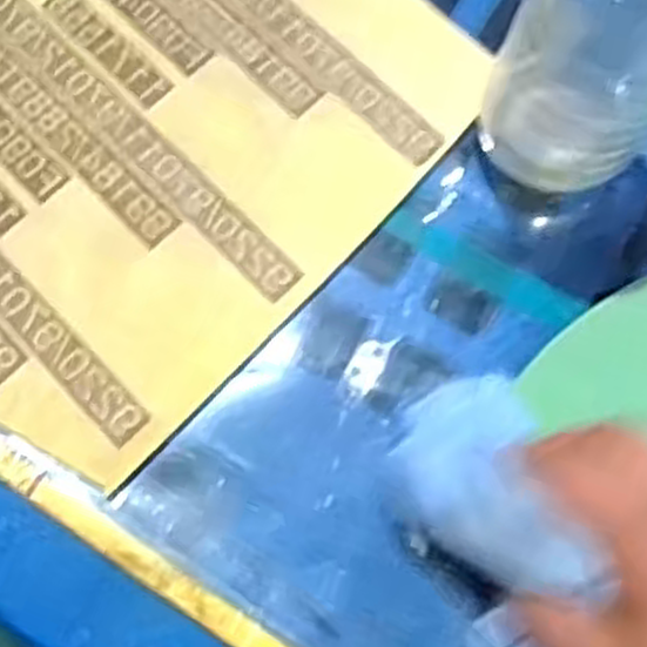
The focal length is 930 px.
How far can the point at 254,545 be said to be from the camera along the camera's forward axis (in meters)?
0.342

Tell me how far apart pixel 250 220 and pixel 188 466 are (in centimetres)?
9.7

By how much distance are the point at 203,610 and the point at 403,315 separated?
0.130 meters

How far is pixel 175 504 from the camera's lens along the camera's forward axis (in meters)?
0.340

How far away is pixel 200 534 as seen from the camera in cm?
34.0

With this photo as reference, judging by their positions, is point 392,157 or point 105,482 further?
point 392,157

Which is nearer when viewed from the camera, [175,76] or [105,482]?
[105,482]

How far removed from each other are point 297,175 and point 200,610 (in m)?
0.167

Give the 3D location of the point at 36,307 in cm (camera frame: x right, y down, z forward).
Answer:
(-11.0, -0.6, 35.0)

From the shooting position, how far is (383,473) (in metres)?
0.351

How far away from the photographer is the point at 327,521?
0.347 meters

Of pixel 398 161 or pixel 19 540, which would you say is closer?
pixel 19 540

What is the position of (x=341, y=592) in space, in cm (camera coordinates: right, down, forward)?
(0.5, 9.4, 34.0)

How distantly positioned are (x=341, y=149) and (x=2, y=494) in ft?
0.609

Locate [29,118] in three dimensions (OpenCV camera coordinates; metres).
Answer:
(-0.120, -0.084, 0.367)

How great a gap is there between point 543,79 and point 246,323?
0.506 feet

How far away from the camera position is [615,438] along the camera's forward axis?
297 millimetres

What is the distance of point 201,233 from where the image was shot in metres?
0.362

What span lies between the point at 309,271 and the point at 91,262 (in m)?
0.085

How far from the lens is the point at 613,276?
376 millimetres

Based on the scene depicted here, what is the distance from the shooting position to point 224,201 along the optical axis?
0.365 meters
